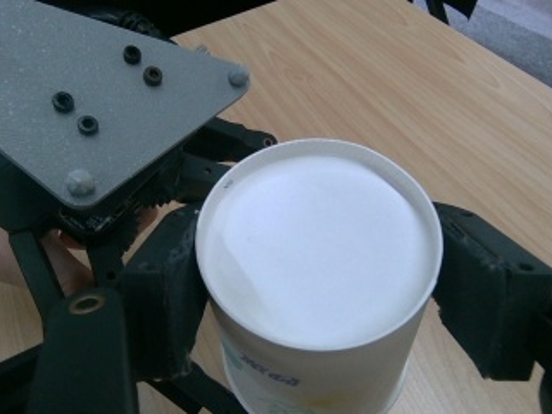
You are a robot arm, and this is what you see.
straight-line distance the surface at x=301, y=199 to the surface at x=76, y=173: 2 in
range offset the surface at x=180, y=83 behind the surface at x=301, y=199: 1 in
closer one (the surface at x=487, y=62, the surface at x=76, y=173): the surface at x=76, y=173
